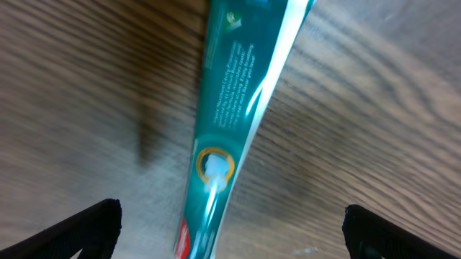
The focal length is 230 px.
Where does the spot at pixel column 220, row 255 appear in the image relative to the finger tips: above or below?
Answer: below
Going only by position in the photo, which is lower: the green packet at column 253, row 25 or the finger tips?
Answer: the finger tips
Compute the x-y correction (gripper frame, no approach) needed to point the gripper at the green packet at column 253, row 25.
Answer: right by 0.8 cm and up by 6.9 cm
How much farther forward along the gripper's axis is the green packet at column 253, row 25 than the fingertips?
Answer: ~1.0 cm
